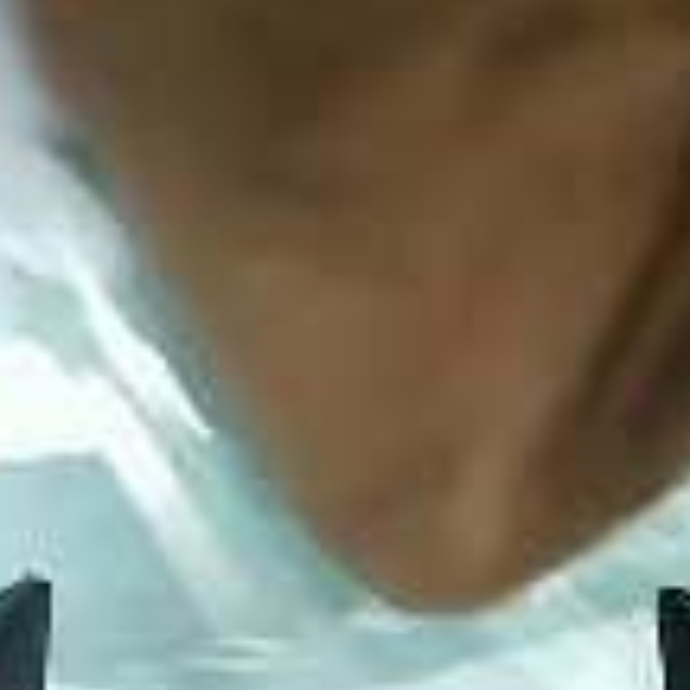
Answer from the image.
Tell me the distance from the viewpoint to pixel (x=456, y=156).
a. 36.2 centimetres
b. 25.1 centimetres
b
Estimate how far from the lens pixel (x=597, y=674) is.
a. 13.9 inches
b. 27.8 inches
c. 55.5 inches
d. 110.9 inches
a
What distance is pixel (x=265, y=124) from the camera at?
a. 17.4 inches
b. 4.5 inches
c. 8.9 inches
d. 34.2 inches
c
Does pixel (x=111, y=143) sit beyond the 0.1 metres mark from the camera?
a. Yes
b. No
a
